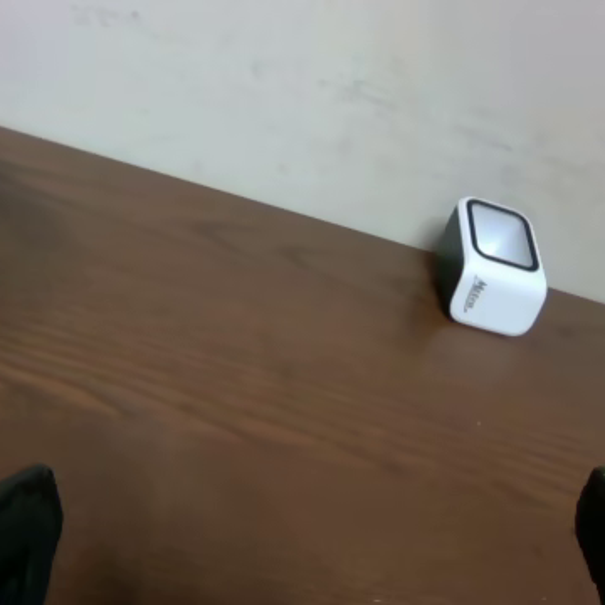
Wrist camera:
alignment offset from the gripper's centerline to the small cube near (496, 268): 16.3 cm right; 11.5 cm down
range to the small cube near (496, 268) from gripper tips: 43.2 cm
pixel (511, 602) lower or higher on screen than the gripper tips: lower
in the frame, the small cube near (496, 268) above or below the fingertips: above
